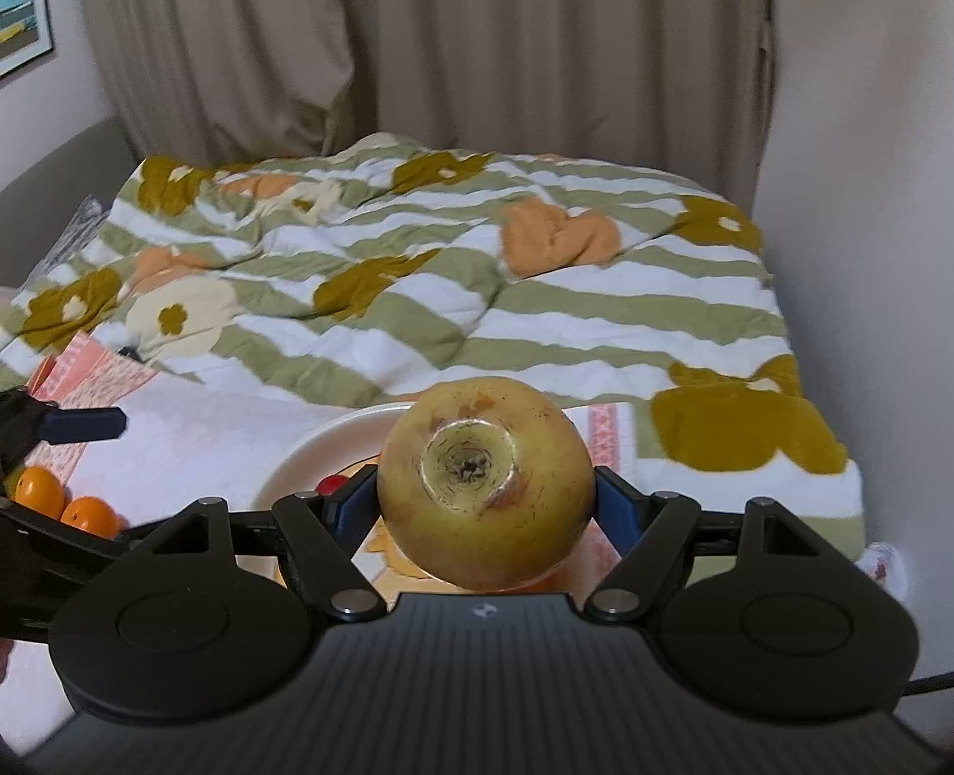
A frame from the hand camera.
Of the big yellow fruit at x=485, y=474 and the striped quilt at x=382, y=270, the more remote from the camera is the striped quilt.
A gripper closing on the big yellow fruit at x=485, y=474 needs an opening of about 5.8 cm.
